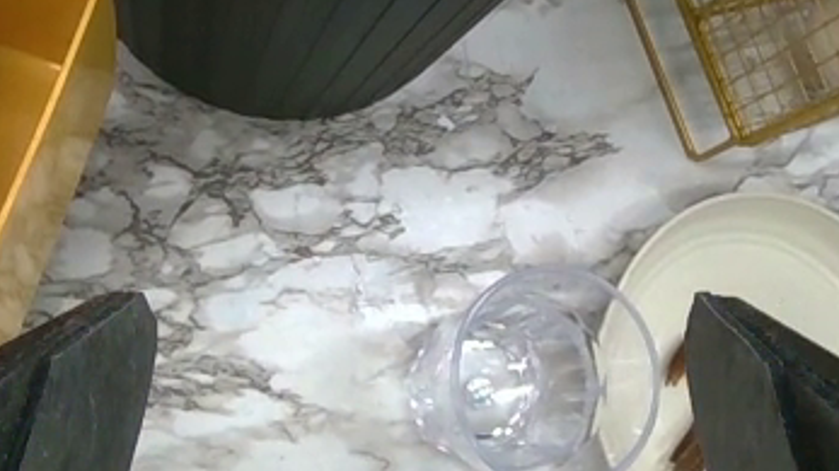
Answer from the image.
Left or right: in which direction does the cream plate located at (777, 252) need to move to be horizontally centred, with the camera kept still? Answer in JSON.

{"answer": "left"}

Moving the gripper 10 cm ahead, are its fingertips carried past the cream plate located at (777, 252)? Answer in JSON.

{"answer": false}

